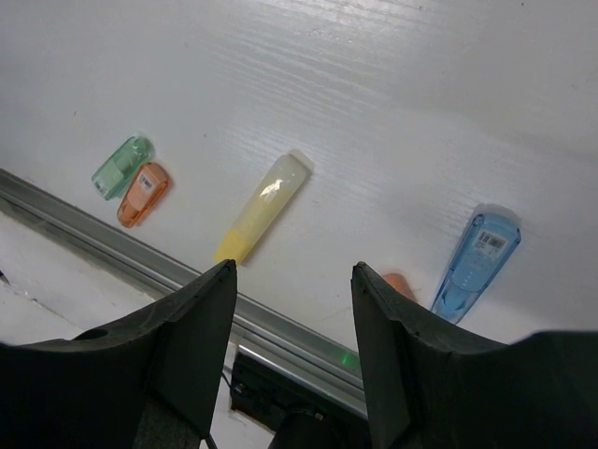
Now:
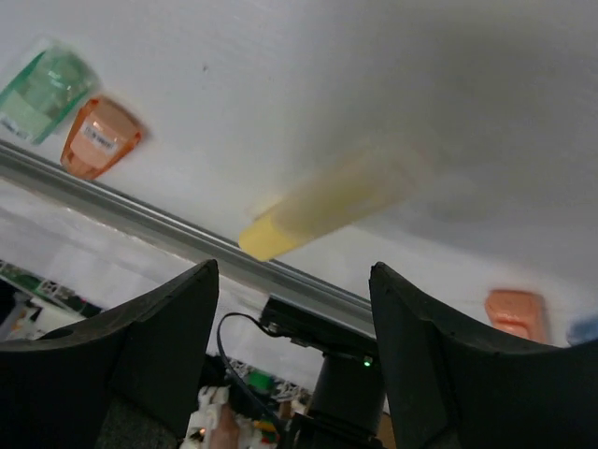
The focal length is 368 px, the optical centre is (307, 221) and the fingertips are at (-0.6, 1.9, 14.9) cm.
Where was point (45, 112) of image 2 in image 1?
[122, 170]
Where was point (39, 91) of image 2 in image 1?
[124, 156]
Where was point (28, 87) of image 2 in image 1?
[120, 155]
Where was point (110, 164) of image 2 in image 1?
[147, 206]
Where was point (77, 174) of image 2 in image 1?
[124, 221]
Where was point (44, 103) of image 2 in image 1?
[124, 164]
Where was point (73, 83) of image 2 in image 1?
[142, 152]
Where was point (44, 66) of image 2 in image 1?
[130, 143]
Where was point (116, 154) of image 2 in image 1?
[152, 194]
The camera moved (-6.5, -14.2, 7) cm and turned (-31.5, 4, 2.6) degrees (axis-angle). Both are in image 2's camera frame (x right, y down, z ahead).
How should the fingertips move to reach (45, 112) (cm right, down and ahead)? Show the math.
Same point in image 1: (122, 170)
Lens distortion: small
Without the rotation = (122, 170) rotated by (31.5, -4, -2.6) degrees = (21, -77)
Disparity in y = -77 - 112 = -189 px
Pixels from centre = -77 - 221 = -298 px
Depth = (focal length * move down - pixels from centre * move ahead) / disparity = (368 * (-14.2) - (-298) * 7) / (-189) = (-5225.6 - (-2086)) / (-189) = -3139.6 / (-189) = 16.6 cm
Right of the camera ~ -12.0 cm
Down from the camera ~ -5.0 cm
Offset = (right, down, depth) - fingertips = (-12.0, -5.0, 16.6) - (-0.6, 1.9, 14.9) = (-11.4, -6.9, 1.7) cm
Would the fingertips close on that exact spot? no
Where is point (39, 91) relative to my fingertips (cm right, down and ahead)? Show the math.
Same point in image 1: (124, 156)
Lens distortion: small
Without the rotation = (124, 156) rotated by (31.5, -4, -2.6) degrees = (16, -101)
Disparity in y = -101 - 91 = -192 px
Pixels from centre = -101 - 221 = -322 px
Depth = (focal length * move down - pixels from centre * move ahead) / disparity = (368 * (-14.2) - (-322) * 7) / (-192) = (-5225.6 - (-2254)) / (-192) = -2971.6 / (-192) = 15.5 cm
Right of the camera ~ -11.4 cm
Down from the camera ~ -5.6 cm
Offset = (right, down, depth) - fingertips = (-11.4, -5.6, 15.5) - (-0.6, 1.9, 14.9) = (-10.8, -7.5, 0.6) cm
Would the fingertips close on that exact spot? no
